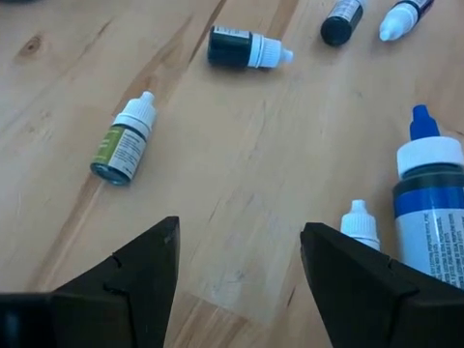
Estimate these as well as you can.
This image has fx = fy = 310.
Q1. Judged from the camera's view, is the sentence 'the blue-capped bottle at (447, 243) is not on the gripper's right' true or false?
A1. false

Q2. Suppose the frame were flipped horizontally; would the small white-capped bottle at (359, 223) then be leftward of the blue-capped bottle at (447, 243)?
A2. no

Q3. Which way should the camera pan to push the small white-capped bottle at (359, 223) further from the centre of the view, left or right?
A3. left

